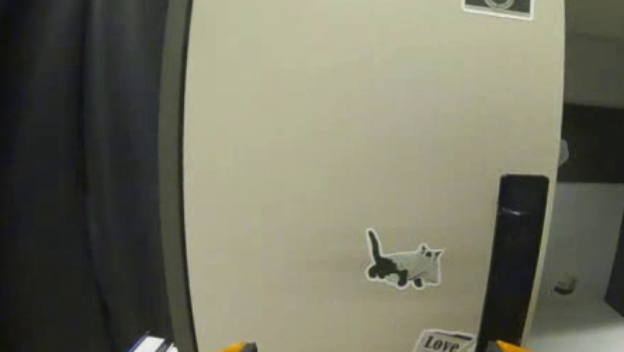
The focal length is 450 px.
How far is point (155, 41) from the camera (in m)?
0.564
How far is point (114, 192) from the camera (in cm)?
57.7
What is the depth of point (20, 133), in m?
0.441
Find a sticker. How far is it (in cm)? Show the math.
Location: (402, 269)
Edge pixels: (369, 254), (440, 274)
Span in the image = √((440 - 369)² + (274 - 254)²) = 74 px
Real span ≈ 4.5 cm
Depth = focal length · real span / span in the image = 450 · 4.5 / 74 = 27.4 cm
